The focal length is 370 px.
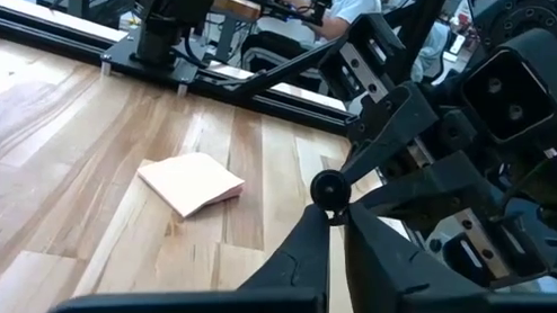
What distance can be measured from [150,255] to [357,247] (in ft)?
0.84

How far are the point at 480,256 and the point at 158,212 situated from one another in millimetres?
268

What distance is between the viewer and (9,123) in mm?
387

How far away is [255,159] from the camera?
0.48 meters

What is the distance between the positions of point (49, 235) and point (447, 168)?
0.934ft

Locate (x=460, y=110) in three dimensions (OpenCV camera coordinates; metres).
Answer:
(0.104, -0.026, 0.200)

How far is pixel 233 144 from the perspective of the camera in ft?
1.60

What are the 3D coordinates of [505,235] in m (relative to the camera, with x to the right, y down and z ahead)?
(0.120, 0.042, 0.181)

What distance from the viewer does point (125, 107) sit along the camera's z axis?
484 millimetres

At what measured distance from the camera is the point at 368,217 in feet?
0.30

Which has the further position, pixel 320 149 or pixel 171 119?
pixel 320 149

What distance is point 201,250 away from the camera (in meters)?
0.32

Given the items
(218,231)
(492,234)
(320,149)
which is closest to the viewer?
(492,234)

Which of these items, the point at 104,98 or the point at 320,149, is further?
the point at 320,149

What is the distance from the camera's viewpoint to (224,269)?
0.31 meters

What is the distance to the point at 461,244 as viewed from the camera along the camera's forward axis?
0.612 feet

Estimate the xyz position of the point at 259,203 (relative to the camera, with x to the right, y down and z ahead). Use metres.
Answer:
(-0.019, 0.051, 0.399)

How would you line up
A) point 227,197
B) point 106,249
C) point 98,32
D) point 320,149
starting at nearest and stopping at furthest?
point 106,249 → point 227,197 → point 320,149 → point 98,32

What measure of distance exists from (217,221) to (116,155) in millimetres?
131

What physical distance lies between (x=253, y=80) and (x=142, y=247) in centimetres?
34.6

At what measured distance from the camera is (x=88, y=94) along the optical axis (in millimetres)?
482

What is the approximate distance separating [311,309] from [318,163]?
48.9cm

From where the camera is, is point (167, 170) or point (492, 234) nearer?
point (492, 234)
